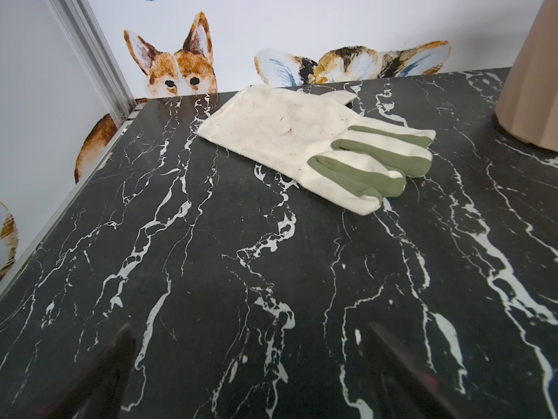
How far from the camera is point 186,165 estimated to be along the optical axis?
27.7cm

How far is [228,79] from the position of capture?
40.4 centimetres

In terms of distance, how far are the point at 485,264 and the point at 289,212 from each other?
0.15m

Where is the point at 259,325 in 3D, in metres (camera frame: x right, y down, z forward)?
(-0.015, 0.075, 0.163)

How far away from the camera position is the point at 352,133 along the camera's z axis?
268 millimetres

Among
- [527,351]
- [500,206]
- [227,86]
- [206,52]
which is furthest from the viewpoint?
[227,86]

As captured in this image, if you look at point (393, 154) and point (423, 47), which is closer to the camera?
point (393, 154)

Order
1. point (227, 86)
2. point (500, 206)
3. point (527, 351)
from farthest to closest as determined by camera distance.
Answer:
point (227, 86) → point (500, 206) → point (527, 351)

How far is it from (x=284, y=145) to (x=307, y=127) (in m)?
0.04

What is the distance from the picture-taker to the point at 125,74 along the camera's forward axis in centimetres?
39.5

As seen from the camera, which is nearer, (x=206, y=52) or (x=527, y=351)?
(x=527, y=351)

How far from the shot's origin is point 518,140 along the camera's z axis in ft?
0.88

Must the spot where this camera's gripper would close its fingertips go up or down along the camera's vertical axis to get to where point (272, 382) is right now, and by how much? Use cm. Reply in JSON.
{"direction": "down", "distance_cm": 4.9}

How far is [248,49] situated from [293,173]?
0.837 ft

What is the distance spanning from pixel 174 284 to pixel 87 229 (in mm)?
125

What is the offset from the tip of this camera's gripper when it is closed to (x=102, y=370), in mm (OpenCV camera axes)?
(-50, 3, -20)

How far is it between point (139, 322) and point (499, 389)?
0.22m

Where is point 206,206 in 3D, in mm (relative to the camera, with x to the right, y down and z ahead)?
(-75, -3, 234)

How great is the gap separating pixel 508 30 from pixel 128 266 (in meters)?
0.56

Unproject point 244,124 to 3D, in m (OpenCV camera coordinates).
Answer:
(-0.048, -0.108, 0.311)

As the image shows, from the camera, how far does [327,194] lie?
225mm

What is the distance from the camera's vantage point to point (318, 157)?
10.02 inches

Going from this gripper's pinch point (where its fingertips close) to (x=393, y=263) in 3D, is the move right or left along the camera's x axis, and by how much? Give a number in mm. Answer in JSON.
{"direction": "right", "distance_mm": 96}

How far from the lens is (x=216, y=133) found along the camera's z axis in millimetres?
302

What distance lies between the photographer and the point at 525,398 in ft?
0.46

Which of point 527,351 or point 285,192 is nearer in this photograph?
point 527,351

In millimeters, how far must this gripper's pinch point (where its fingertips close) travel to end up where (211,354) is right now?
78
